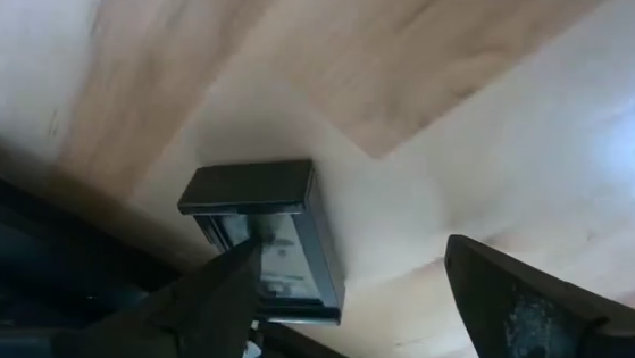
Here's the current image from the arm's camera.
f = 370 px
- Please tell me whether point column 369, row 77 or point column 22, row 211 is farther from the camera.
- point column 22, row 211
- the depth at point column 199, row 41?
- 8.0 centimeters
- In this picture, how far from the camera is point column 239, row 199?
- 9.4 centimeters
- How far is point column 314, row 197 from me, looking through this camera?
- 9.7 centimeters
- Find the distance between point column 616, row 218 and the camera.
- 9.9 centimeters
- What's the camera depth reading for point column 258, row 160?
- 10.1 centimeters
